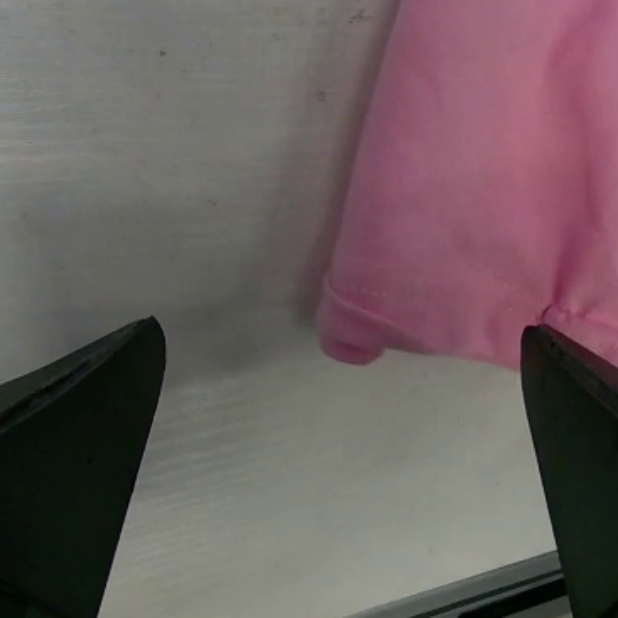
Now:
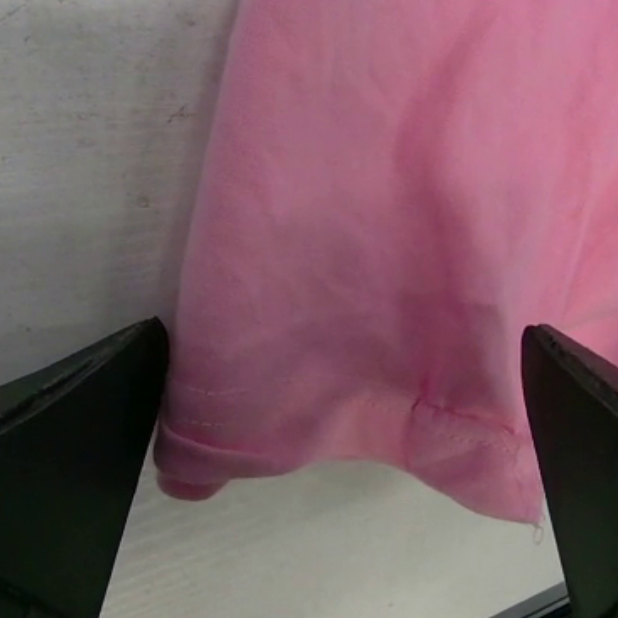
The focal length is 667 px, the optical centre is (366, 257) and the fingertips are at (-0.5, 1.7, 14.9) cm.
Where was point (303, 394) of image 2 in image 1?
[448, 286]
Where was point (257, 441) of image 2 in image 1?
[409, 319]
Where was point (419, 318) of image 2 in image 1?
[559, 227]
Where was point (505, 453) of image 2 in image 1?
out of view
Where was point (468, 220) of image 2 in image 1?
[613, 136]
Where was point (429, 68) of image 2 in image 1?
out of view
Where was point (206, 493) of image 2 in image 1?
[364, 359]
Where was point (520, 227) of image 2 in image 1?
out of view
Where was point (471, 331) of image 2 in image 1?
[608, 243]
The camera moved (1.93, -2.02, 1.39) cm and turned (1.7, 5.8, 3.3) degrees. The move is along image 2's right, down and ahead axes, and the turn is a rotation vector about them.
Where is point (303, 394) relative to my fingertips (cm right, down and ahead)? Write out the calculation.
Match in image 1: (448, 286)
Lens distortion: small
With the camera's turn undone = (448, 286) rotated by (-1.7, -5.8, -3.3) degrees = (382, 303)
Shift in y = 303 - 394 = -91 px
Pixels from centre = 303 - 257 = 46 px
Depth = (focal length · move down - pixels from centre · move ahead) / shift = (667 · (-2.02) - 46 · 1.39) / (-91) = (-1347.34 - 63.94) / (-91) = -1411.28 / (-91) = 15.5 cm
Right of the camera = (x - centre x) · depth / focal length = (303 - 366) · 15.5 / 667 = -1.5 cm
Down from the camera = (y - centre y) · depth / focal length = (394 - 257) · 15.5 / 667 = 3.2 cm
Offset = (right, down, depth) - fingertips = (-1.5, 3.2, 15.5) - (-0.5, 1.7, 14.9) = (-1.0, 1.5, 0.6) cm
Would the fingertips close on that exact spot? maybe
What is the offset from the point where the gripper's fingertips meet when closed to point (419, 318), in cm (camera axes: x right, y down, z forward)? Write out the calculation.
Match in image 1: (559, 227)
Lens distortion: small
With the camera's turn undone = (559, 227) rotated by (-1.7, -5.8, -3.3) degrees = (486, 238)
Shift in y = 238 - 318 = -80 px
Pixels from centre = 238 - 257 = -19 px
Depth = (focal length · move down - pixels from centre · move ahead) / shift = (667 · (-2.02) - (-19) · 1.39) / (-80) = (-1347.34 - (-26.41)) / (-80) = -1320.93 / (-80) = 16.5 cm
Right of the camera = (x - centre x) · depth / focal length = (419 - 366) · 16.5 / 667 = 1.3 cm
Down from the camera = (y - centre y) · depth / focal length = (318 - 257) · 16.5 / 667 = 1.5 cm
Offset = (right, down, depth) - fingertips = (1.3, 1.5, 16.5) - (-0.5, 1.7, 14.9) = (1.8, -0.2, 1.6) cm
Would the fingertips close on that exact spot? maybe
